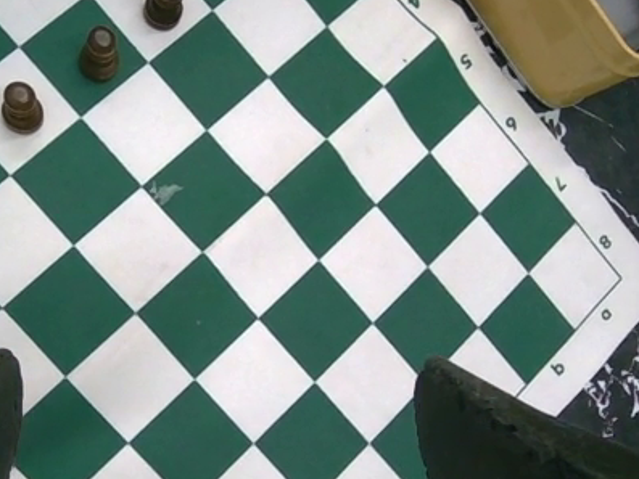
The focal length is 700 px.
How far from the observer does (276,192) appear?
0.300 meters

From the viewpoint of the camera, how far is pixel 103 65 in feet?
0.881

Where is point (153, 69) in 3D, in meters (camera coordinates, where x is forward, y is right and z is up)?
(0.288, -0.069, 0.070)

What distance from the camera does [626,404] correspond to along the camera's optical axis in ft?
1.159

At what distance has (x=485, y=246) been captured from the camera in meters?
0.333

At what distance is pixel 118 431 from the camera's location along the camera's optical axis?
26.5 centimetres

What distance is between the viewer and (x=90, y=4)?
0.924ft

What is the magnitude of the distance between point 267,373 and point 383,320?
0.058 m

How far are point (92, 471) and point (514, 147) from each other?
23.9cm

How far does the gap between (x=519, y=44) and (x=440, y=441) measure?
252mm

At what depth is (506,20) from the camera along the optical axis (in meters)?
0.336

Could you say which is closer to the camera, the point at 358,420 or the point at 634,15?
the point at 358,420

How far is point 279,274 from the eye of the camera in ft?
0.972

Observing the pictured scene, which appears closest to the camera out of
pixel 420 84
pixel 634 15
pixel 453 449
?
pixel 453 449

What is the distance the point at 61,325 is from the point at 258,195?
0.097 m

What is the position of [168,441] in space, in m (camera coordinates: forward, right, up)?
(0.272, -0.061, -0.082)

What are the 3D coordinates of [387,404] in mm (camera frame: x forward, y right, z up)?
(308, 29, -73)

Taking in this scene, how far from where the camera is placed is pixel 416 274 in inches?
12.58

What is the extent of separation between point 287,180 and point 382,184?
0.146 feet

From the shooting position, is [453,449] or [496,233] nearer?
[453,449]

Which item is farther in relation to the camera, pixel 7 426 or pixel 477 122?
pixel 477 122

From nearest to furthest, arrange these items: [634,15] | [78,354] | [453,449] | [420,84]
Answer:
[453,449] < [78,354] < [420,84] < [634,15]

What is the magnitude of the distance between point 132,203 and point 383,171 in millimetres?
113
